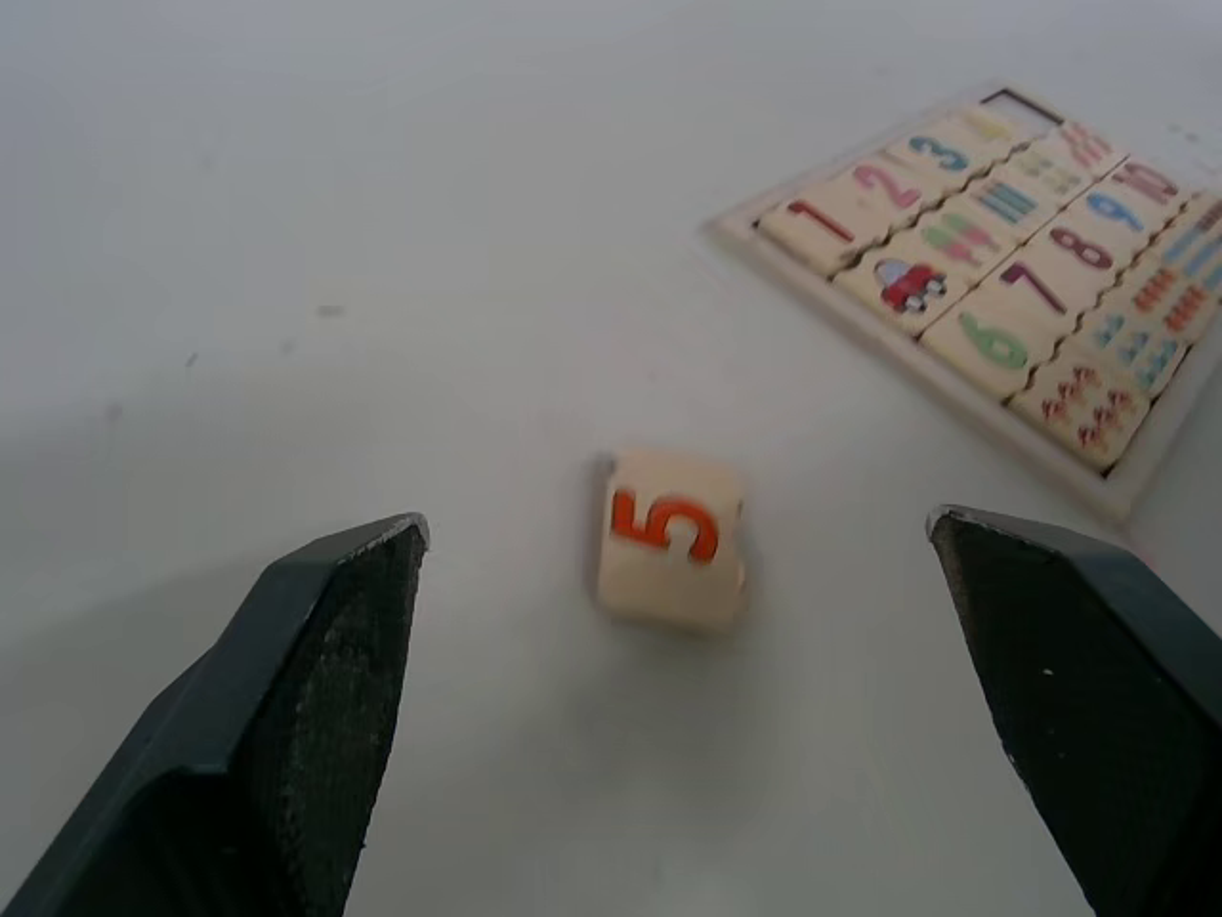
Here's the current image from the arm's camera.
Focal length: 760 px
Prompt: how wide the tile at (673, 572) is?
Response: About 0.026 m, judging by the image.

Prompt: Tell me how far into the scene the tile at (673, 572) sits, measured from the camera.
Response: 0.136 m or so.

